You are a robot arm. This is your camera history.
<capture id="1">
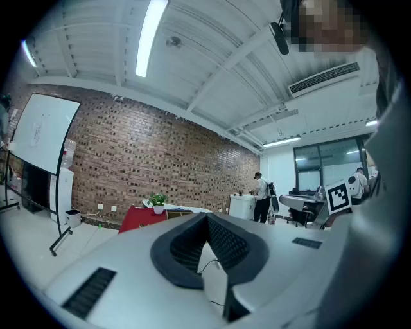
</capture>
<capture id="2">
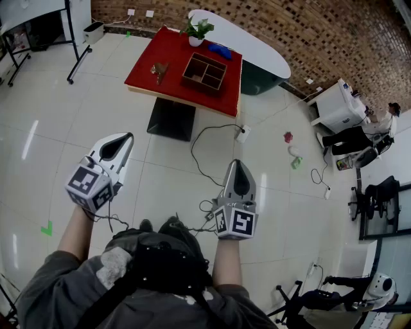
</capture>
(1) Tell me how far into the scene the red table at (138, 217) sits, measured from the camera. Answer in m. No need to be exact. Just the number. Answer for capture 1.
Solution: 0.6
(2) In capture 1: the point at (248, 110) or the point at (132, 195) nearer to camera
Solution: point at (132, 195)
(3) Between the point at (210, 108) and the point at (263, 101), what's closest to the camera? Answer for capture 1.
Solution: point at (263, 101)
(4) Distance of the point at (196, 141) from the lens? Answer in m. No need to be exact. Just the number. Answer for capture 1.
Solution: 2.5
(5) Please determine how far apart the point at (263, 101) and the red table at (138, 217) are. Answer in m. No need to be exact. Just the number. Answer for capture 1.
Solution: 3.2
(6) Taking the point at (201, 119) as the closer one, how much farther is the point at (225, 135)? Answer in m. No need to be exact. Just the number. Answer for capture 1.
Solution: 0.5
